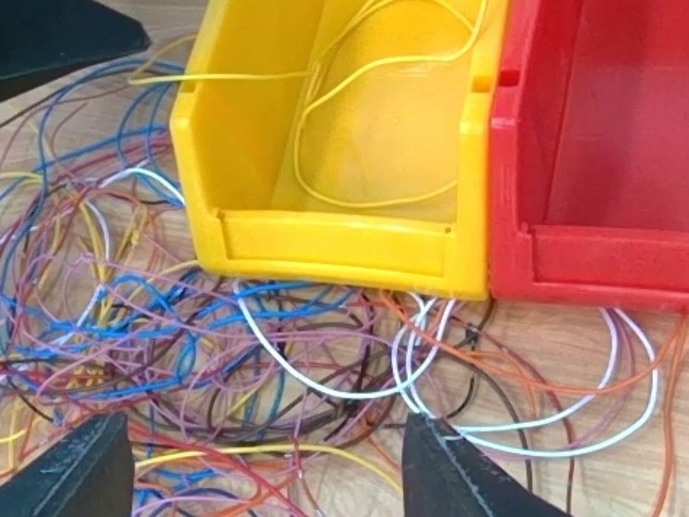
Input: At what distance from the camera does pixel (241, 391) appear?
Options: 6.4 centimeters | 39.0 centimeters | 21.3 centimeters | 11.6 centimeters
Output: 39.0 centimeters
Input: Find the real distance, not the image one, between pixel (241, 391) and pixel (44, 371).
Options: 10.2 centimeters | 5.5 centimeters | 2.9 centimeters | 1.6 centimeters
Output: 10.2 centimeters
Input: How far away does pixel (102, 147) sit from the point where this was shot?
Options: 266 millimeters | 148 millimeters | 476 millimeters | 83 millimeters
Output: 476 millimeters
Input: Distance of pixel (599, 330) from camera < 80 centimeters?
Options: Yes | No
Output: Yes
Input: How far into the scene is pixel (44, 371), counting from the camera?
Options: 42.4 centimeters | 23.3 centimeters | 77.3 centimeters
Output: 42.4 centimeters
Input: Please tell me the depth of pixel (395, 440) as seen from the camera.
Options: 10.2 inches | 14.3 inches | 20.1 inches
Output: 14.3 inches
